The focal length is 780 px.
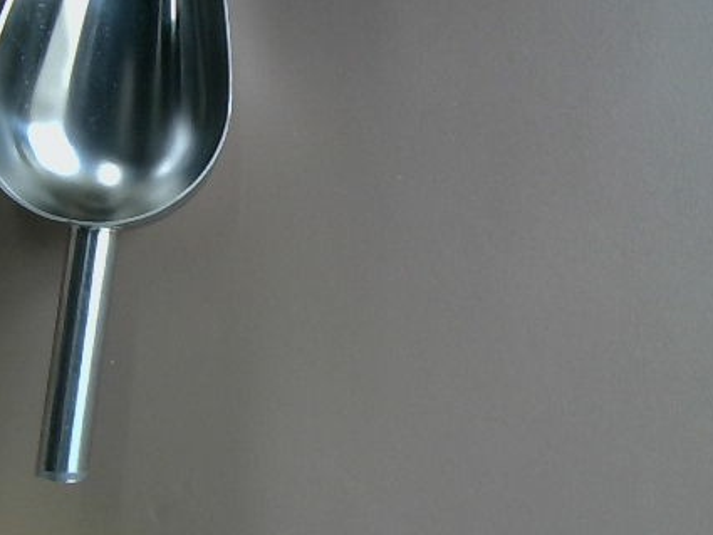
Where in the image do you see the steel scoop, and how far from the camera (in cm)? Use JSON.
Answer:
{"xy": [114, 72], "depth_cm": 30.7}

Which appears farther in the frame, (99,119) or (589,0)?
(589,0)

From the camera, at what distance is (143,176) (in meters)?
0.302

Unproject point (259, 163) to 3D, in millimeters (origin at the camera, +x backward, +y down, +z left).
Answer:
(-334, -45, 42)

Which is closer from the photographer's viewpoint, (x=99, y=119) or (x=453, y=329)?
(x=99, y=119)

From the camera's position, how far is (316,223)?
0.335 m

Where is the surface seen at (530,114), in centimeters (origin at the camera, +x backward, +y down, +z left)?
(-33.3, -6.6, -7.5)

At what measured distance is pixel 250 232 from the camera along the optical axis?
1.100 ft

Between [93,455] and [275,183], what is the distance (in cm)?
14.3

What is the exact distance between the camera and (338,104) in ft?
1.090

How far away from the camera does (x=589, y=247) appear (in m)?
0.337

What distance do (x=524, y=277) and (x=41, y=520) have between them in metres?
0.236

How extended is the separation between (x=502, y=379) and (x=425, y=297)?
4.9cm

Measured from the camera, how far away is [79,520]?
34.3 centimetres

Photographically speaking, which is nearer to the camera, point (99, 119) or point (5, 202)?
point (99, 119)

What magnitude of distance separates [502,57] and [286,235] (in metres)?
0.121

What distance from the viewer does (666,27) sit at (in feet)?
1.087

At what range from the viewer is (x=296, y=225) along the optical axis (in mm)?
335
